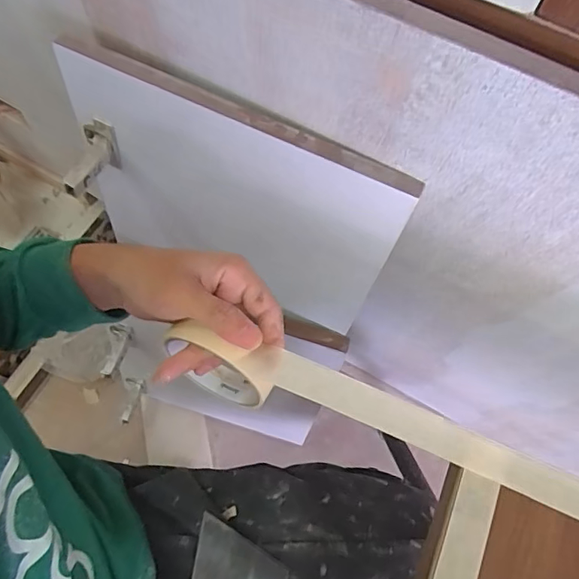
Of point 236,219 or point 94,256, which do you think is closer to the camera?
point 94,256

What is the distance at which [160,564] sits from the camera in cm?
50.6

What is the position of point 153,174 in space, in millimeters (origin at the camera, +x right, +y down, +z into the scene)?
(-135, -115, 481)

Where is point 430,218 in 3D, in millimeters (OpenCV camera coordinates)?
(123, -62, 421)

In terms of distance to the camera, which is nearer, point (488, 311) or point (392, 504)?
point (488, 311)

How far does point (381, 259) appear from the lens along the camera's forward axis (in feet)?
1.47

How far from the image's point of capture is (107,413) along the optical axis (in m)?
0.86

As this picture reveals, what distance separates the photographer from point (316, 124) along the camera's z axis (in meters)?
0.39

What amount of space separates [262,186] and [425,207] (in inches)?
5.68

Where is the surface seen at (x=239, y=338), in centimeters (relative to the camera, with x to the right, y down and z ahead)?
(-3.3, 3.2, 31.7)

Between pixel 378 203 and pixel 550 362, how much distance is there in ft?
0.94

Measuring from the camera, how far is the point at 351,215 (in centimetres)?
41.9

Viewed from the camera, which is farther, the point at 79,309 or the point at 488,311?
the point at 488,311

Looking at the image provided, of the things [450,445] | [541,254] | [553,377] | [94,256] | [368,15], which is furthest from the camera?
[553,377]

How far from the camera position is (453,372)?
65.6cm

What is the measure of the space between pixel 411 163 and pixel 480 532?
26.0 centimetres

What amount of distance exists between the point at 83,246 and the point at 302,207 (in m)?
0.19

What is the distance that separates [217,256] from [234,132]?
0.12m

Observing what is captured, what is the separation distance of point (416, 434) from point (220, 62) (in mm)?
309

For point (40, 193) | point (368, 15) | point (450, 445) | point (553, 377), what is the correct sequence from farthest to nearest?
point (40, 193)
point (553, 377)
point (450, 445)
point (368, 15)

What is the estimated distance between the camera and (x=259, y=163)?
41.4 centimetres

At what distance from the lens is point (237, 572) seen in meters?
0.50

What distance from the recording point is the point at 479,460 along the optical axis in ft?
1.01
